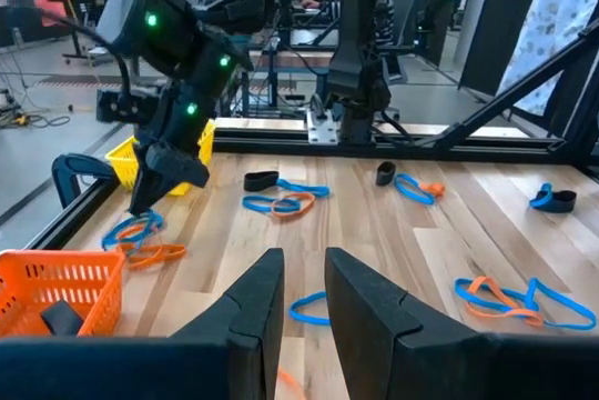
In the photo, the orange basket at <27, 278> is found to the left of the gripper.
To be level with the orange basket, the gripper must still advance eighteen centimetres.
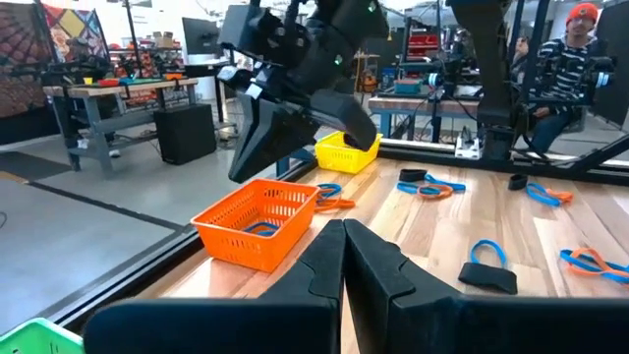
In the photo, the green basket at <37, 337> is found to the left of the gripper.
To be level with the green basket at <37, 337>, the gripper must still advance eight centimetres.
